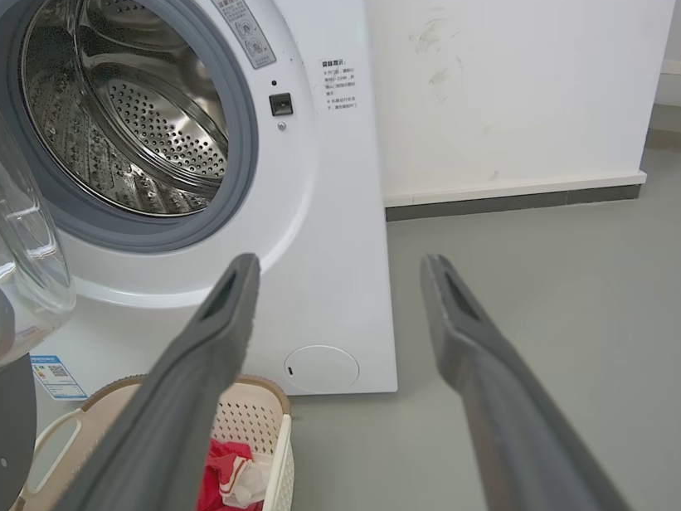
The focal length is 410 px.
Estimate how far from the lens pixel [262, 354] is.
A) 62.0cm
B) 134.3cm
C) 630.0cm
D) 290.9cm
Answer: A)
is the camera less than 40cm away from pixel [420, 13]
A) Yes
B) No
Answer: B)
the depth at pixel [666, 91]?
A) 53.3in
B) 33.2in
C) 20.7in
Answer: A)
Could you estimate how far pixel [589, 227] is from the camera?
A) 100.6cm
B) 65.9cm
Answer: A)
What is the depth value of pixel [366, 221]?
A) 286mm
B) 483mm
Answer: B)
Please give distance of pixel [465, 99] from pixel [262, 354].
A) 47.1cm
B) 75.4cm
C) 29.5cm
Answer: B)
